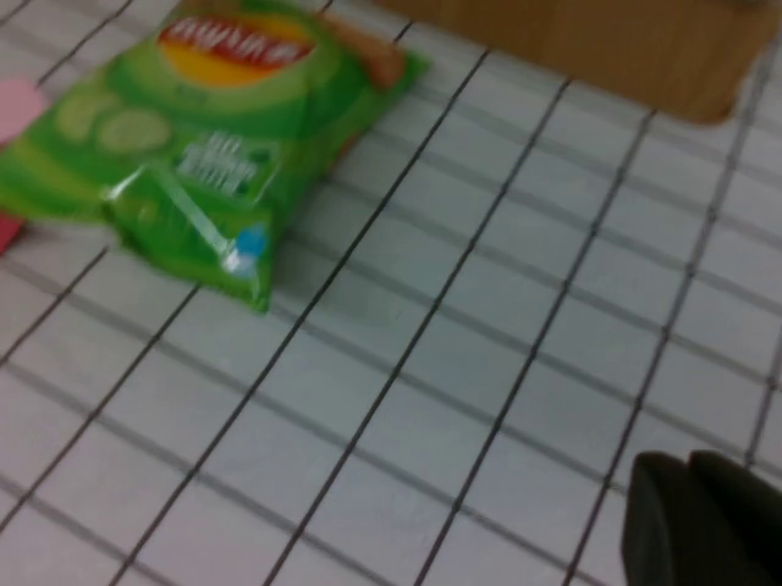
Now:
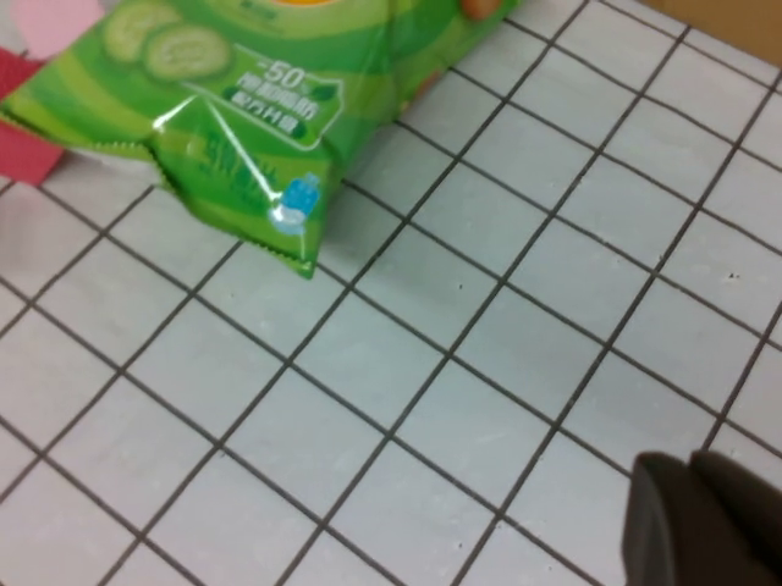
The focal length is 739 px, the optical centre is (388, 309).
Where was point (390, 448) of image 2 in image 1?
[351, 461]
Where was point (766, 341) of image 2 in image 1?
[669, 336]
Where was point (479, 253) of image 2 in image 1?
[411, 284]
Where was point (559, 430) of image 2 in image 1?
[499, 430]
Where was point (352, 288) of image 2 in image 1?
[301, 323]
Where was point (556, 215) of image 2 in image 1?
[473, 249]
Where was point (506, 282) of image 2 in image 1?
[437, 309]
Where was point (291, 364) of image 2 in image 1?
[253, 393]
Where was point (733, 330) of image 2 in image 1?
[637, 331]
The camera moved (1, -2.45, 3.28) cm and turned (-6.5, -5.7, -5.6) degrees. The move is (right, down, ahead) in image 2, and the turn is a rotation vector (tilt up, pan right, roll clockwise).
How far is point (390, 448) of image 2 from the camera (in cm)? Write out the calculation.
In image 1: (351, 461)
Lens distortion: small
Corrected for the turn = (351, 461) rotated by (6.5, 5.7, 5.6) degrees = (414, 375)
Shift in y = 375 − 448 = -73 px
Pixels from centre = 375 − 309 = 66 px
Depth = (focal length × move down − pixels from centre × move ahead) / shift = (739 × (-2.45) − 66 × 3.28) / (-73) = (-1810.55 − 216.48) / (-73) = -2027.03 / (-73) = 27.8 cm
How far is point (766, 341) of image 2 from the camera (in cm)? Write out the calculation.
In image 1: (669, 336)
Lens distortion: small
Corrected for the turn = (669, 336) rotated by (6.5, 5.7, 5.6) degrees = (757, 284)
Shift in y = 284 − 341 = -57 px
Pixels from centre = 284 − 309 = -25 px
Depth = (focal length × move down − pixels from centre × move ahead) / shift = (739 × (-2.45) − (-25) × 3.28) / (-57) = (-1810.55 − (-82)) / (-57) = -1728.55 / (-57) = 30.3 cm
